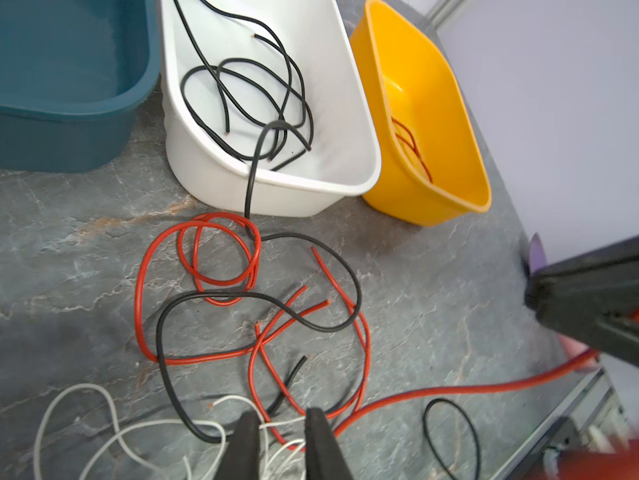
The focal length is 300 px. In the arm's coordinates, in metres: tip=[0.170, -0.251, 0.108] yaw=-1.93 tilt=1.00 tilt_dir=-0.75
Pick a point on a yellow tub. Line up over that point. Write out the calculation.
Yellow tub: pixel (430, 185)
Where the gripper would land: (197, 421)
Error right in the image ≈ 0.174 m
Error up in the image ≈ 0.171 m
Image right, in the arm's axes = (cos(yaw), sin(yaw)) = (cos(-1.93), sin(-1.93)) = (-0.352, -0.936)
Image up, in the arm's axes = (-sin(yaw), cos(yaw)) = (0.936, -0.352)
Move = error right * image right + error up * image up = 0.174 * (-0.352, -0.936) + 0.171 * (0.936, -0.352) = (0.099, -0.223) m
Target = tip + move = (0.170, -0.251) + (0.099, -0.223) = (0.269, -0.474) m
Length of the move = sqrt(0.099^2 + (-0.223)^2) = 0.244 m
Lined up before the move (within 0.02 m)? 0.244 >= 0.02, so no
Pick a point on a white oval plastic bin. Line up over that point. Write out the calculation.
White oval plastic bin: pixel (337, 171)
Where the gripper would land: (197, 421)
Error right in the image ≈ 0.103 m
Error up in the image ≈ 0.186 m
Image right, in the arm's axes = (cos(yaw), sin(yaw)) = (cos(-1.93), sin(-1.93)) = (-0.352, -0.936)
Image up, in the arm's axes = (-sin(yaw), cos(yaw)) = (0.936, -0.352)
Move = error right * image right + error up * image up = 0.103 * (-0.352, -0.936) + 0.186 * (0.936, -0.352) = (0.138, -0.162) m
Target = tip + move = (0.170, -0.251) + (0.138, -0.162) = (0.308, -0.413) m
Length of the move = sqrt(0.138^2 + (-0.162)^2) = 0.213 m
Lined up before the move (within 0.02 m)? 0.213 >= 0.02, so no
